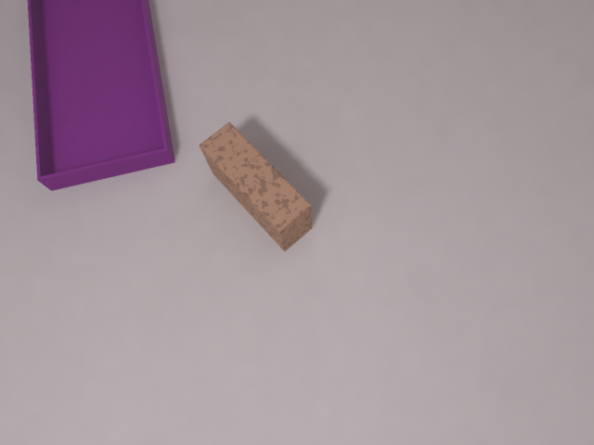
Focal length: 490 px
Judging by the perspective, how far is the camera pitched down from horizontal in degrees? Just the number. 70
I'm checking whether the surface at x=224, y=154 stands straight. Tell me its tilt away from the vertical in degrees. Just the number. 90
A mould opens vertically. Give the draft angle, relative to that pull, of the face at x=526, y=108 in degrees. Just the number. 90
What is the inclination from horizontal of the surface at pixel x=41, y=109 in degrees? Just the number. 89
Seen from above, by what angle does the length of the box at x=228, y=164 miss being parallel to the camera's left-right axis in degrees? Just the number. 49
